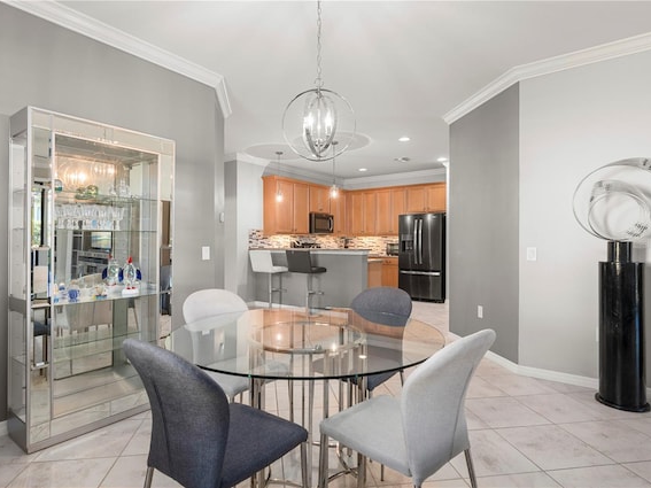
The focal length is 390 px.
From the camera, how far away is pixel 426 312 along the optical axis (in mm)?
6317

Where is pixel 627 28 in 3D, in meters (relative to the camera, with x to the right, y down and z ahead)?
(2.13, -1.52, 2.80)

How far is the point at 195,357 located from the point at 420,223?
6.24 m

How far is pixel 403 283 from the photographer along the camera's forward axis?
302 inches

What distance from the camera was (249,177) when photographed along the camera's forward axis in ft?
22.4

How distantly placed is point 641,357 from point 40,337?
3.83m

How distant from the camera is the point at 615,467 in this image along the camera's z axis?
206 centimetres

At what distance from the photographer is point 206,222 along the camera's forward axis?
3.44m

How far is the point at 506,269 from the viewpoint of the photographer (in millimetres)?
3630

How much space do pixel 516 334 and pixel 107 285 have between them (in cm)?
335

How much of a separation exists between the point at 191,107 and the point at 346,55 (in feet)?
4.53

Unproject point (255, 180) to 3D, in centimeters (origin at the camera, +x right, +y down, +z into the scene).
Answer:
(-126, -113, 696)

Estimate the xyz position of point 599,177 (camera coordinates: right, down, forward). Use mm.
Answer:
(2158, -524, 3118)

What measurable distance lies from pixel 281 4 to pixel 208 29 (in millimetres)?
605

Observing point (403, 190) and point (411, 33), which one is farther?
point (403, 190)

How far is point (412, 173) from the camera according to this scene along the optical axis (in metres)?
8.01

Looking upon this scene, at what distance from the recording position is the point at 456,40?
2.90 metres

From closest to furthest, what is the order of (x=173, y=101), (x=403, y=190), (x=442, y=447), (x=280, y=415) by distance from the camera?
(x=442, y=447) → (x=280, y=415) → (x=173, y=101) → (x=403, y=190)

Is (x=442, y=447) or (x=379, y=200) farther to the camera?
(x=379, y=200)

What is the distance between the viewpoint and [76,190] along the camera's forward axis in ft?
8.10

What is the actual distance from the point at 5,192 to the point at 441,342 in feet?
8.55

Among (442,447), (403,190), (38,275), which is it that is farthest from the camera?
(403,190)

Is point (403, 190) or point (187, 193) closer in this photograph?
point (187, 193)
